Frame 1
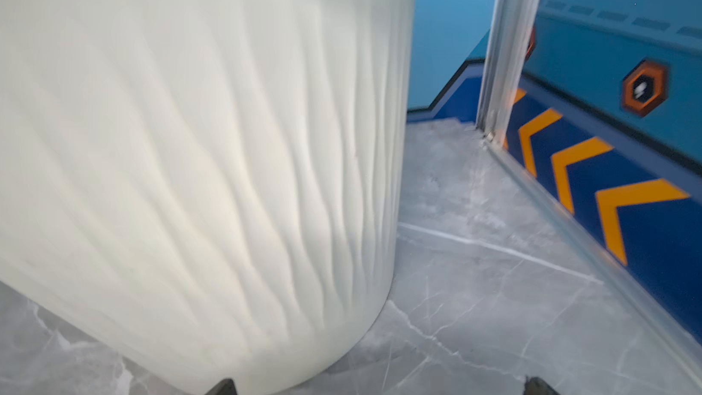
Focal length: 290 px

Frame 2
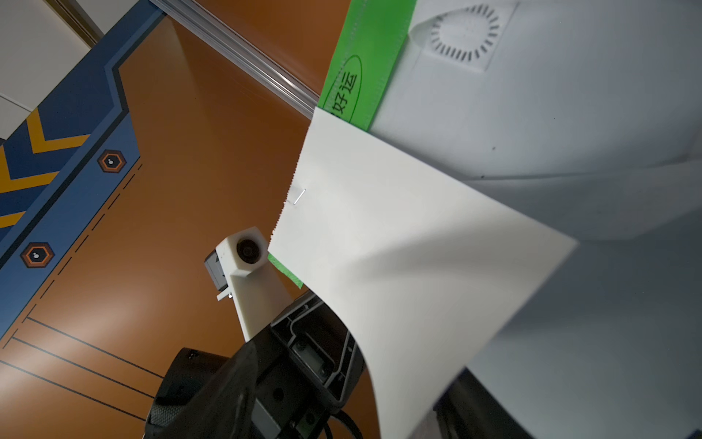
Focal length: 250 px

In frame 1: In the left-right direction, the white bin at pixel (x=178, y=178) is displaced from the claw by 5.8 centimetres to the left.
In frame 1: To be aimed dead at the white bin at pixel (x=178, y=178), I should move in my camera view up.
